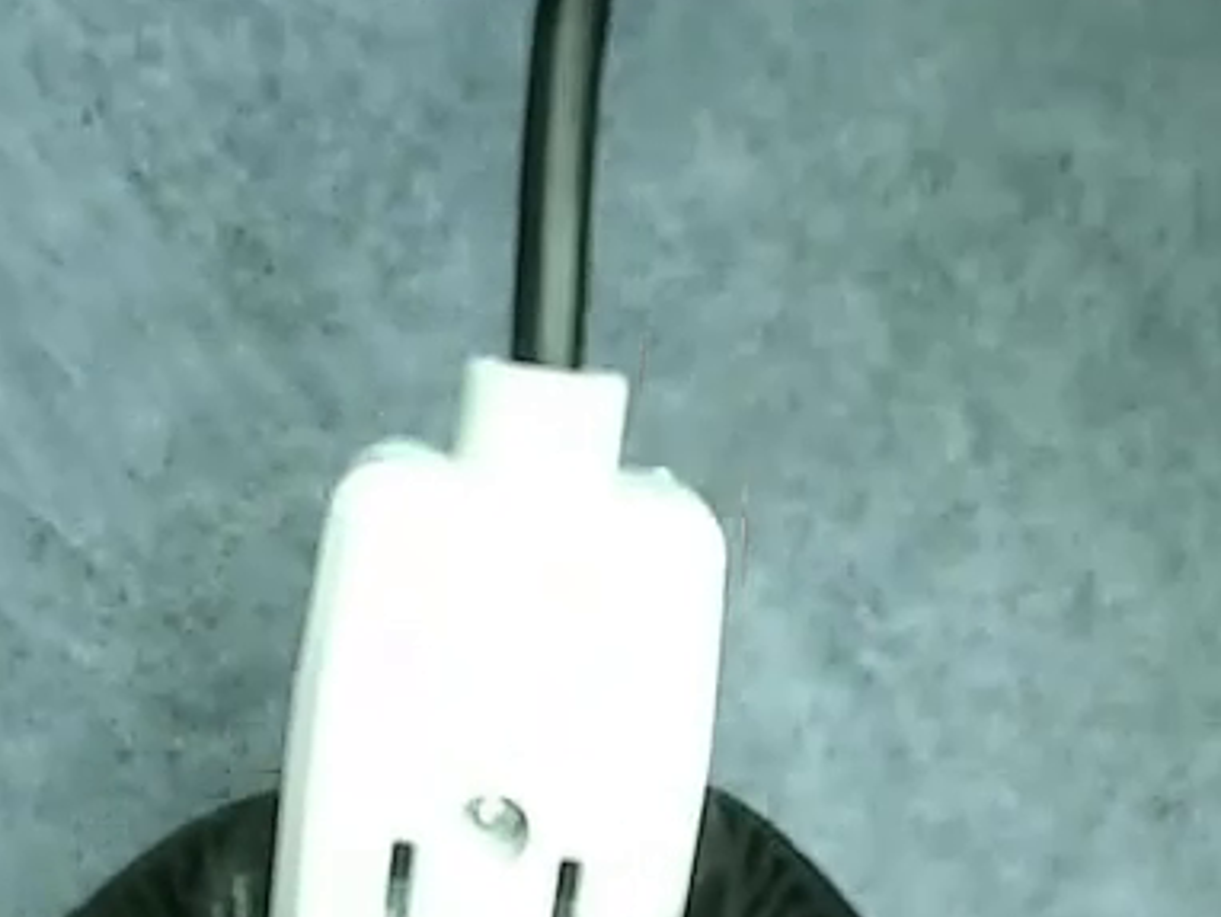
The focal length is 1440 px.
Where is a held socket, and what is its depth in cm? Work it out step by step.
Pixel: (487, 634)
Opposite edges: (288, 720), (707, 767)
Apparent size = √((707 − 288)² + (767 − 720)²) = 422 px
Actual size ≈ 3.3 cm
Distance from the camera = focal length × actual size / apparent size = 1440 × 3.3 / 422 = 11.3 cm
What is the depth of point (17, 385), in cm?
16.0
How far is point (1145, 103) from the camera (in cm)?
15.5
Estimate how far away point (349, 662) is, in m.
0.11
